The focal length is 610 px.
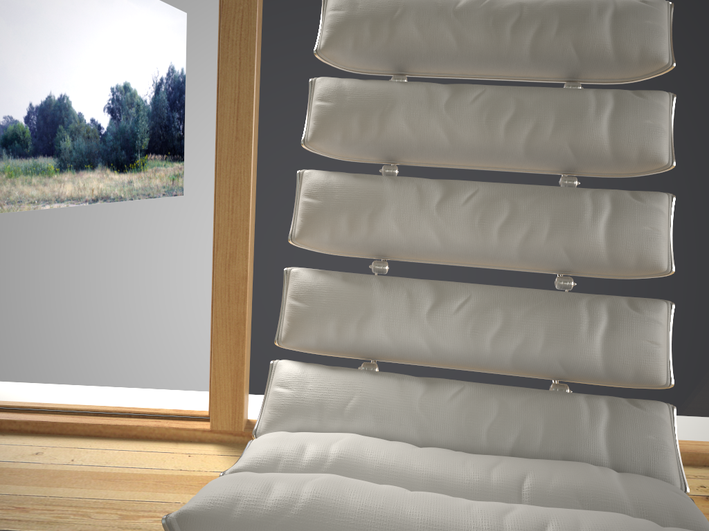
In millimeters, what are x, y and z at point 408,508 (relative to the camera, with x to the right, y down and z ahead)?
(51, 246, 576)

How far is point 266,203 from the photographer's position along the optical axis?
1.40m

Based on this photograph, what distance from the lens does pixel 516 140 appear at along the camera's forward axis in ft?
3.01

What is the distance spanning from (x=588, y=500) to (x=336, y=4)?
815mm

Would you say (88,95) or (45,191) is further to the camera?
(88,95)

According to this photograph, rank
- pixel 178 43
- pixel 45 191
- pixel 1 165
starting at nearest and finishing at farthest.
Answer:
1. pixel 1 165
2. pixel 45 191
3. pixel 178 43

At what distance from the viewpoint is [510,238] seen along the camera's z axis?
88 cm

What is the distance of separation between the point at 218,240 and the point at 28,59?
2015 cm

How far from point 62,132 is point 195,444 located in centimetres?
2108

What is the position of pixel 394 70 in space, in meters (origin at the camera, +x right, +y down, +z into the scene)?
(0.07, -0.30, 1.03)

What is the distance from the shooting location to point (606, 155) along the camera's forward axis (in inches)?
35.8

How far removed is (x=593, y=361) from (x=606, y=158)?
302 mm

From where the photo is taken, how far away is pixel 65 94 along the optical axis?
1995 centimetres

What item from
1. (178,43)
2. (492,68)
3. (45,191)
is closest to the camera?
(492,68)

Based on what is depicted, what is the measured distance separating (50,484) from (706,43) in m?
1.69

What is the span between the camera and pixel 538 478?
70 cm

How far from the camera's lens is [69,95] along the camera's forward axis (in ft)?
66.1

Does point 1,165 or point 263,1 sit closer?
point 263,1

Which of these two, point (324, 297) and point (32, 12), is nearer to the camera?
point (324, 297)

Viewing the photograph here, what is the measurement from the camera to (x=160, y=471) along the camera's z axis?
132 centimetres

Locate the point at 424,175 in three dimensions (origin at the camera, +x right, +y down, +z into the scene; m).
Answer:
(0.16, -0.16, 1.40)

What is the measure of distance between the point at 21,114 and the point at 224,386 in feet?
65.0

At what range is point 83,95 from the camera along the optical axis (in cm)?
2079
